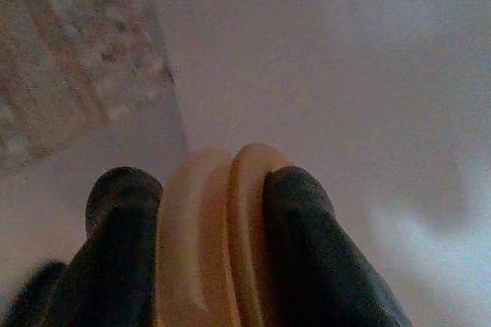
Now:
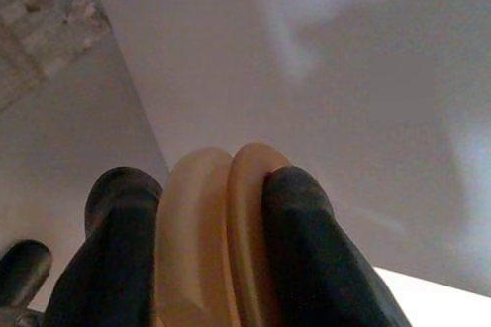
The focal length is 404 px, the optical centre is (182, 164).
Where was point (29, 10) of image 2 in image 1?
[104, 58]
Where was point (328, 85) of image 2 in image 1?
[402, 175]
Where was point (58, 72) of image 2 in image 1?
[120, 116]
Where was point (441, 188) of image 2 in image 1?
out of view
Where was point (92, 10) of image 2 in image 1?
[160, 67]
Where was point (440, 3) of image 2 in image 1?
out of view
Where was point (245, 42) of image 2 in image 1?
[322, 125]
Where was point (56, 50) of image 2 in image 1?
[122, 97]
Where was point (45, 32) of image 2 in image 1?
[115, 79]
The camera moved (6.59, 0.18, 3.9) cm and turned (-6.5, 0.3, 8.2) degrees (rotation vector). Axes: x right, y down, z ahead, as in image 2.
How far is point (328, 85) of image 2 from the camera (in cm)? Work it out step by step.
In image 1: (402, 175)
Lens distortion: small
Without the rotation = (402, 175) rotated by (6.5, -0.3, -8.2) degrees = (397, 98)
Parallax in x = 397 − 328 = 69 px
Pixels from centre = 397 − 182 = 215 px
Depth = (focal length × move right − pixels from centre × move ahead) / parallax = (404 × 6.59 − 215 × 3.9) / 69 = (2662.36 − 838.5) / 69 = 1823.86 / 69 = 26.4 cm
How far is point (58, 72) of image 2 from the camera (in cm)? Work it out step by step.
In image 1: (120, 116)
Lens distortion: small
Without the rotation = (120, 116) rotated by (6.5, -0.3, -8.2) degrees = (107, 79)
Parallax in x = 107 − 58 = 49 px
Pixels from centre = 107 − 182 = -75 px
Depth = (focal length × move right − pixels from centre × move ahead) / parallax = (404 × 6.59 − (-75) × 3.9) / 49 = (2662.36 − (-292.5)) / 49 = 2954.86 / 49 = 60.3 cm
